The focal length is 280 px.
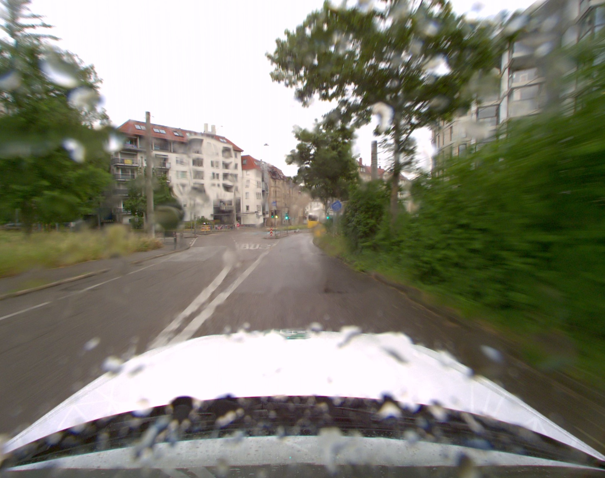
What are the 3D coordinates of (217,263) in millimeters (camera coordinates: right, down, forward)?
(-3591, 991, 11636)

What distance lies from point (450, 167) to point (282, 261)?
28.1 feet

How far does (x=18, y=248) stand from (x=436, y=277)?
41.8 ft

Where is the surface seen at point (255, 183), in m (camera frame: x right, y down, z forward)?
(-12.23, -13.85, 70.36)

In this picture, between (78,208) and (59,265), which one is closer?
(59,265)

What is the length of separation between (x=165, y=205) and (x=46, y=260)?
124ft

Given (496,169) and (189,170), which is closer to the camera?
(496,169)

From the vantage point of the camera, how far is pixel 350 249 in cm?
1342

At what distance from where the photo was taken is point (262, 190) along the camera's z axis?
75395 mm

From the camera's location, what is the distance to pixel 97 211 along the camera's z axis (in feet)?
46.8

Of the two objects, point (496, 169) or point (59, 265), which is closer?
point (496, 169)

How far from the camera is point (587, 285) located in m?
3.00

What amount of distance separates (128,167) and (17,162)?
4406 cm

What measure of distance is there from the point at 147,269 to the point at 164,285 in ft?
12.2

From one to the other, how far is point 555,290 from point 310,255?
10.9 metres

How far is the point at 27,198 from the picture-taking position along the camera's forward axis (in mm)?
12926

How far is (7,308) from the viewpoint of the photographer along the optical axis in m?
5.43

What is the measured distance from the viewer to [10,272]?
8.17m

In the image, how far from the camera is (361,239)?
11739 mm

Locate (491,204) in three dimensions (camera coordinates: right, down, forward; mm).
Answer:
(2748, -507, 4362)

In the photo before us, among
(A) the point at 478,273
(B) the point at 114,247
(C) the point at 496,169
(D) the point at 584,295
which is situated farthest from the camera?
(B) the point at 114,247

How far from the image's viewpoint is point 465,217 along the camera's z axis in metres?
4.85

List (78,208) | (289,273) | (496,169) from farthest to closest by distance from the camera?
(78,208) → (289,273) → (496,169)
